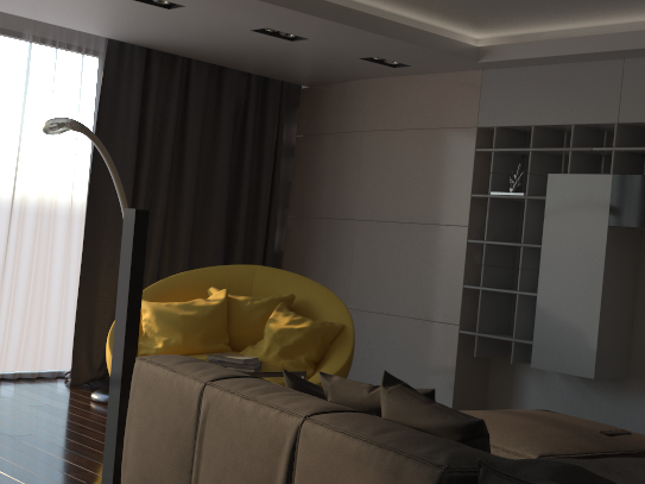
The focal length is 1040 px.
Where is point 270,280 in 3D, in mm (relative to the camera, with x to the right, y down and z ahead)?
(-345, 252, 6928)

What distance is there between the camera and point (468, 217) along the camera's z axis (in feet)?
24.0

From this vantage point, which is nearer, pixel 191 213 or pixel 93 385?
pixel 93 385

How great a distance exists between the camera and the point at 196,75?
8185mm

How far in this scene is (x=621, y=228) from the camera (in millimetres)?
6583

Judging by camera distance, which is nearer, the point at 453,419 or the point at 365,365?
the point at 453,419

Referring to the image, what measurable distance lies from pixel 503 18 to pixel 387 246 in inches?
81.9

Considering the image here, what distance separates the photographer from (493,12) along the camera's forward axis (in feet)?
21.0

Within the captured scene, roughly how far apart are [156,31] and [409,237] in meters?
2.33

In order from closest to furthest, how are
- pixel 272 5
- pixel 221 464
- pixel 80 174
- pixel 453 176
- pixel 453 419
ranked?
pixel 453 419 → pixel 221 464 → pixel 272 5 → pixel 453 176 → pixel 80 174

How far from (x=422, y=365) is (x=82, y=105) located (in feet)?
10.5

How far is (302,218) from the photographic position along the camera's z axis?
886 cm

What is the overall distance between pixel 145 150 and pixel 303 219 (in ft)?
5.19

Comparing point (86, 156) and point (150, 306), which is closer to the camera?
point (150, 306)

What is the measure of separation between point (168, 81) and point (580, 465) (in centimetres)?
607

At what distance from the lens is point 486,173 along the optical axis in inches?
292

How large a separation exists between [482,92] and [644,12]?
1492mm

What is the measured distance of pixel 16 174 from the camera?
7.48 m

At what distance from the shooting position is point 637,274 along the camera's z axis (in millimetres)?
6729

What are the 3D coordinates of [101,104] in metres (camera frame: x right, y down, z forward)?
(-1.60, -1.00, 7.64)

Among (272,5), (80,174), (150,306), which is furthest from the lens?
(80,174)

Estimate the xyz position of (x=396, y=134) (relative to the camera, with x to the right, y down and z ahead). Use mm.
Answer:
(559, -808, 7912)

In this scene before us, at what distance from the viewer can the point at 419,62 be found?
7269mm
